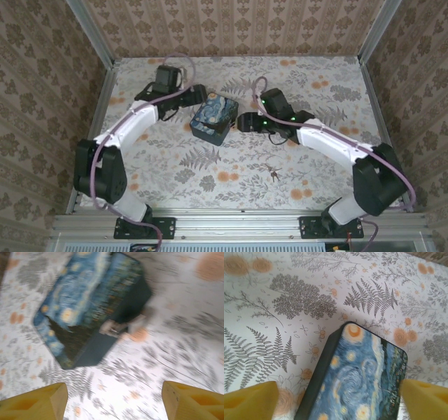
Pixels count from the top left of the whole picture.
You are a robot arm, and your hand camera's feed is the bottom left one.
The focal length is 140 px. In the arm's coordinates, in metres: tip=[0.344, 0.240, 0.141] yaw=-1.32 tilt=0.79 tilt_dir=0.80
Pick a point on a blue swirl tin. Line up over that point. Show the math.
Blue swirl tin: pixel (87, 304)
Going straight down, the gripper lands at: (153, 375)
Gap right in the picture: about -0.064 m
Gap up in the picture: about 0.096 m
Picture right, in the arm's axes = (cos(yaw), sin(yaw)) = (cos(-1.32), sin(-1.32)) = (0.248, -0.969)
Picture up, in the arm's axes = (-sin(yaw), cos(yaw)) = (0.969, 0.248)
Move = gap right * picture right + gap up * picture up = -0.064 * (0.248, -0.969) + 0.096 * (0.969, 0.248) = (0.077, 0.086) m
Target = tip + move = (0.344, 0.240) + (0.077, 0.086) = (0.421, 0.326) m
Distance to move = sqrt(0.077^2 + 0.086^2) = 0.115 m
Lined up to begin with (within 0.02 m)? 0.115 >= 0.02, so no
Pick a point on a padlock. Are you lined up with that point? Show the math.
Padlock: pixel (114, 327)
Going straight down, the gripper lands at: (153, 375)
Gap right in the picture: about -0.039 m
Gap up in the picture: about 0.068 m
Picture right, in the arm's axes = (cos(yaw), sin(yaw)) = (cos(-1.32), sin(-1.32)) = (0.248, -0.969)
Picture up, in the arm's axes = (-sin(yaw), cos(yaw)) = (0.969, 0.248)
Move = gap right * picture right + gap up * picture up = -0.039 * (0.248, -0.969) + 0.068 * (0.969, 0.248) = (0.056, 0.055) m
Target = tip + move = (0.344, 0.240) + (0.056, 0.055) = (0.400, 0.295) m
Distance to move = sqrt(0.056^2 + 0.055^2) = 0.078 m
Lined up (within 0.02 m)? 0.078 >= 0.02, so no
